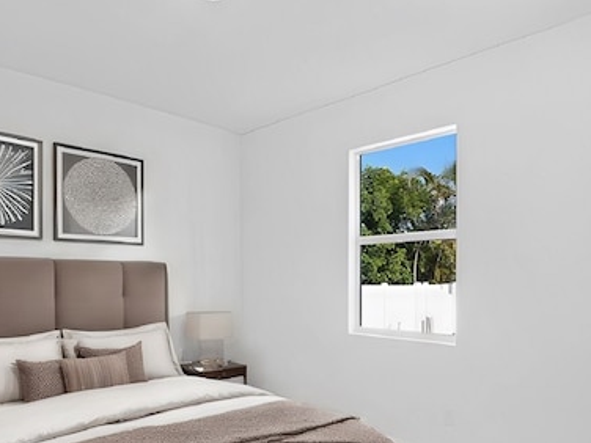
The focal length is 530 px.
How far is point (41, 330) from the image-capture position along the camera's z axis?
10.9 ft

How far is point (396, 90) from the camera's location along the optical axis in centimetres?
385

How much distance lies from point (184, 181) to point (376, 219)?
5.39ft

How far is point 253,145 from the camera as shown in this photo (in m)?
4.88

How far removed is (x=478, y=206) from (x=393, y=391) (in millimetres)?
1385

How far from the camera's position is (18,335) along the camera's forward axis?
126 inches

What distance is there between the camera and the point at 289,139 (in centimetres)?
457

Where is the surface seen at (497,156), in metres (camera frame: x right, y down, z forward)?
(1.20, -0.39, 3.33)

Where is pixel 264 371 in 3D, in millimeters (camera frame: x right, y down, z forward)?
(-276, 1305, 4588)

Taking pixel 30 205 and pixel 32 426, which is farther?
pixel 30 205

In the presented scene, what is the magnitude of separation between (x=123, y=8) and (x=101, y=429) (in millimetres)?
2082

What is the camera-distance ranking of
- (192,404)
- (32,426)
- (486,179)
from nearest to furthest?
1. (32,426)
2. (192,404)
3. (486,179)

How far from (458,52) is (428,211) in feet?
3.44

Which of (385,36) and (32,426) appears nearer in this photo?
(32,426)

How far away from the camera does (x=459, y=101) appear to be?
3.51m

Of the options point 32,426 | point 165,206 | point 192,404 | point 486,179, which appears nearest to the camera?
point 32,426

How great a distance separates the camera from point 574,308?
2.98m

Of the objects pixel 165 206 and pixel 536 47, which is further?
pixel 165 206

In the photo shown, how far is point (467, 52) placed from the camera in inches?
134

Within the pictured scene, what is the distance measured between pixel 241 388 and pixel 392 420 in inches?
48.1

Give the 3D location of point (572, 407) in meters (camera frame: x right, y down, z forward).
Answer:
(1.45, 0.98, 2.95)

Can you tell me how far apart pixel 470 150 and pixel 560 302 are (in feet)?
3.41

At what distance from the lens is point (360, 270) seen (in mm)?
4163
